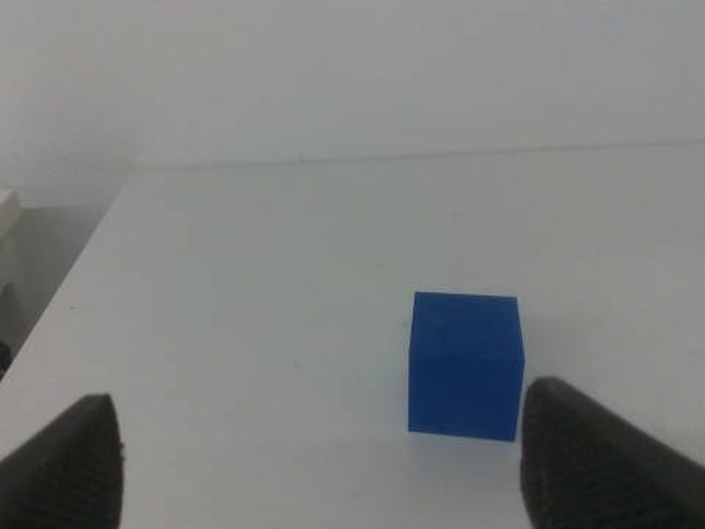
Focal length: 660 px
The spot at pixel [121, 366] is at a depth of 39.1 cm.
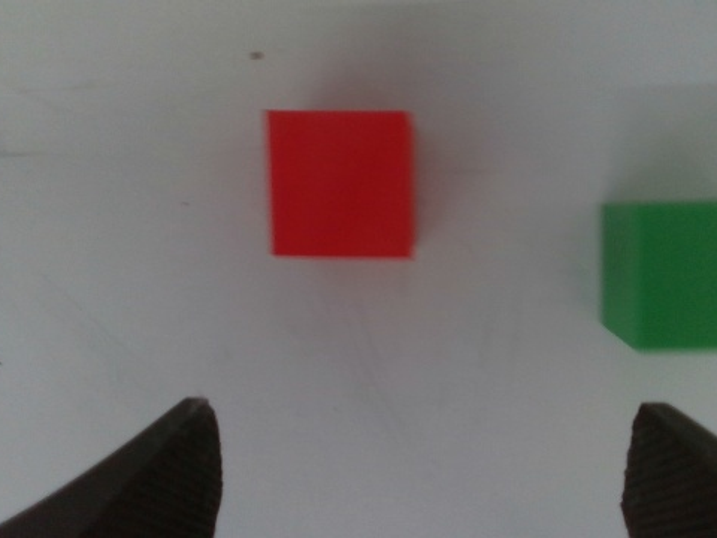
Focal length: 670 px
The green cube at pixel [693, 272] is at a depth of 22.3 cm.
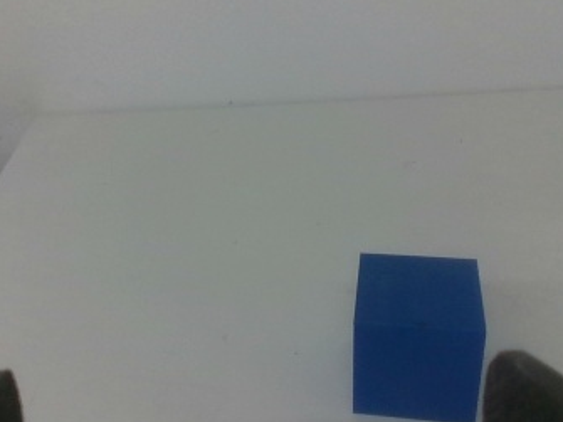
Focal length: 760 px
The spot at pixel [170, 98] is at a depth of 63.4 cm.
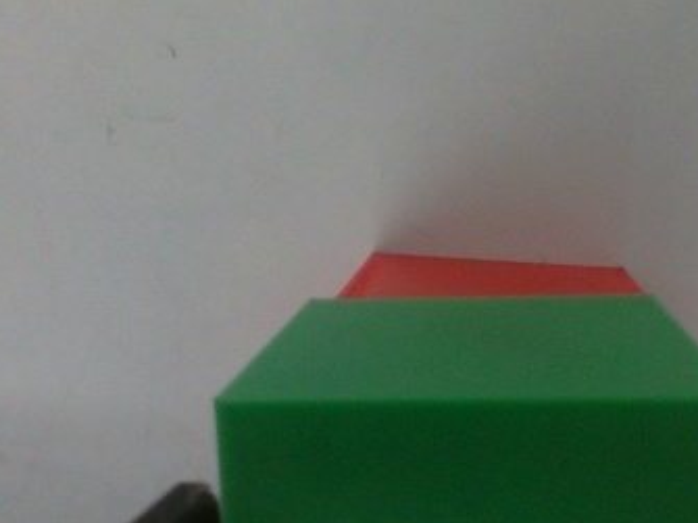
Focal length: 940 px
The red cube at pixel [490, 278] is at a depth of 17.8 cm.
